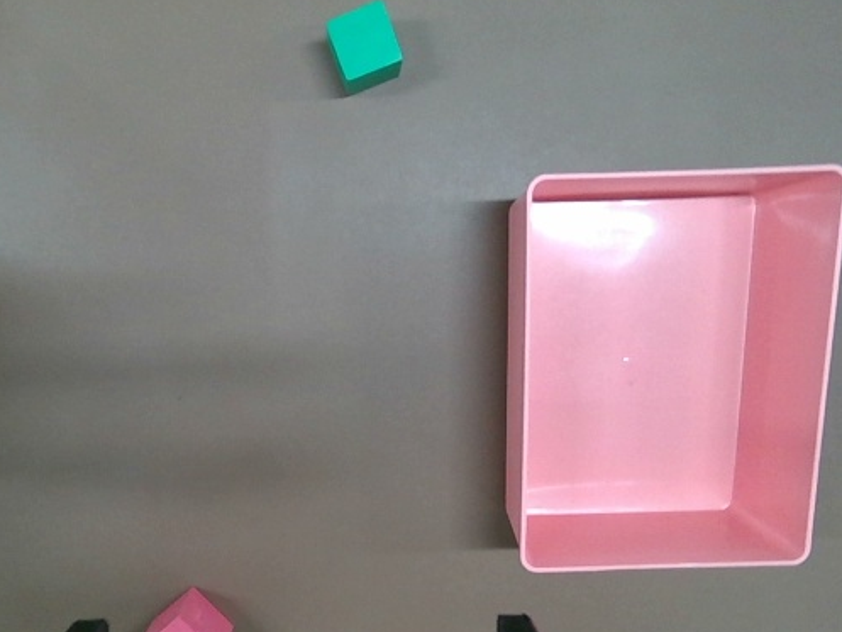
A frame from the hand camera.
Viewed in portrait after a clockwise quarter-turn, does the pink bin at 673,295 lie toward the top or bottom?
Bottom

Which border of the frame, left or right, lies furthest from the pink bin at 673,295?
Left

